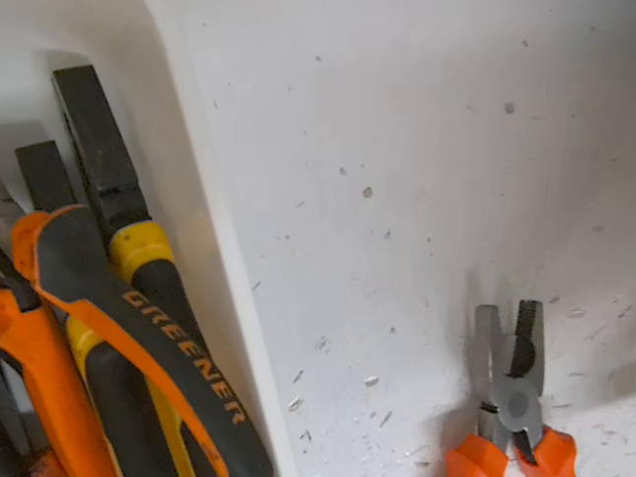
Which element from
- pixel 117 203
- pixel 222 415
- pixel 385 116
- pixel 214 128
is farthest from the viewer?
pixel 385 116

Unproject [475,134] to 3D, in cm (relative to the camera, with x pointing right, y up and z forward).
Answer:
(6.2, 3.6, 27.7)

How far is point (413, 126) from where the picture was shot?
10.53 inches

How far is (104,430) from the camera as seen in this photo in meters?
0.183

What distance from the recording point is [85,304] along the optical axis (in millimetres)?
174

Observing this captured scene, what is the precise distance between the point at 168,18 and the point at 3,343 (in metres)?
0.097

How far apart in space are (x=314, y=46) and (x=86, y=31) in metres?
0.083

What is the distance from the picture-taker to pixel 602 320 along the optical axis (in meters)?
0.298

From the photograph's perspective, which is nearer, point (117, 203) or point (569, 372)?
point (117, 203)

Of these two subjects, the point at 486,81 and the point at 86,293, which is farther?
the point at 486,81

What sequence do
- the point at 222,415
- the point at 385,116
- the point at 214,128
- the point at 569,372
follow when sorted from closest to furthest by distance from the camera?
the point at 222,415
the point at 214,128
the point at 385,116
the point at 569,372

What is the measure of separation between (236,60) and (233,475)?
138mm

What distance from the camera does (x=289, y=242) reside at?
247 millimetres

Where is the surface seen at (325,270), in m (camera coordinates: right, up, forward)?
(0.002, -0.012, 0.252)

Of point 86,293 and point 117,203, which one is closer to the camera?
point 86,293

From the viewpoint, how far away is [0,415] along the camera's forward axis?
197mm

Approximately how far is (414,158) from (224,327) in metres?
0.118

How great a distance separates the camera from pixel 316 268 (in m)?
0.251

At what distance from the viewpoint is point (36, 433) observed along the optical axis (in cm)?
20.6

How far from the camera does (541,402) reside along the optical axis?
0.935ft

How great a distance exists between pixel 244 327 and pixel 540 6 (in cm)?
19.3

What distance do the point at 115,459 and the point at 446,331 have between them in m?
0.144

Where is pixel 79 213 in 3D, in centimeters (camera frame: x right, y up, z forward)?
(-6.6, 0.6, 18.1)
